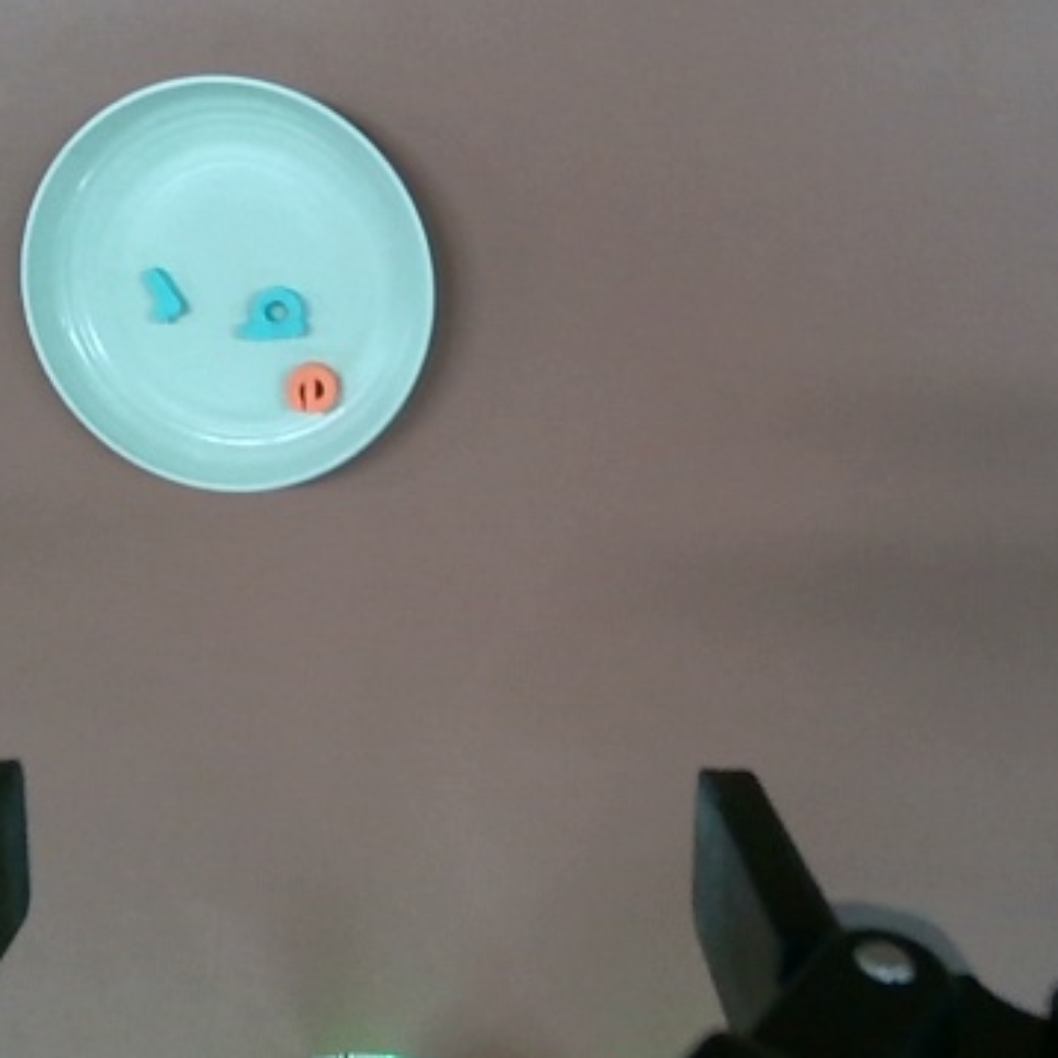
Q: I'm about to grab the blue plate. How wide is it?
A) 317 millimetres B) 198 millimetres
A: B
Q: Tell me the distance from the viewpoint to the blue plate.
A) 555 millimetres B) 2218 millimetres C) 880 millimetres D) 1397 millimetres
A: A
